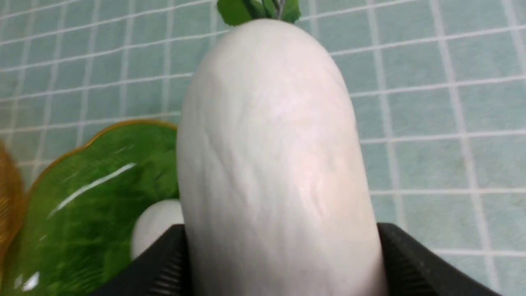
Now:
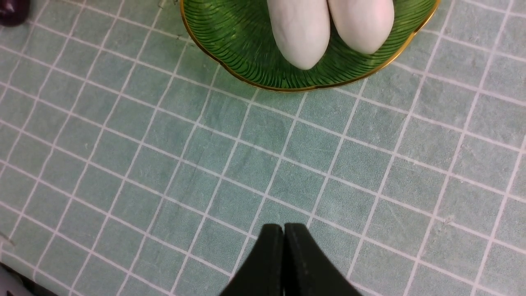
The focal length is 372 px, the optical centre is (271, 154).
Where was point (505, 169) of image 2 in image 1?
out of view
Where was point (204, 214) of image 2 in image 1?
out of view
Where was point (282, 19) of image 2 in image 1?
out of view
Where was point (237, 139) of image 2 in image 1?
out of view
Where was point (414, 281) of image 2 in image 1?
out of view
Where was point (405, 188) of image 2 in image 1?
out of view
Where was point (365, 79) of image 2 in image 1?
out of view
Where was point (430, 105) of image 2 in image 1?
out of view
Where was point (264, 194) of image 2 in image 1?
out of view
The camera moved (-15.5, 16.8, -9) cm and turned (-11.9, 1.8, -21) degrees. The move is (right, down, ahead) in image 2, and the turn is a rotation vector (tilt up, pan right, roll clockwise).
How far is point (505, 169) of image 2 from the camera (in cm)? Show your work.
Match in image 1: out of view, so can't triangulate
Depth by eye ~ 31.8 cm
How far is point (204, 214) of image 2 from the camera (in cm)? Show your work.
Match in image 1: out of view, so can't triangulate
Depth by eye ~ 36.2 cm
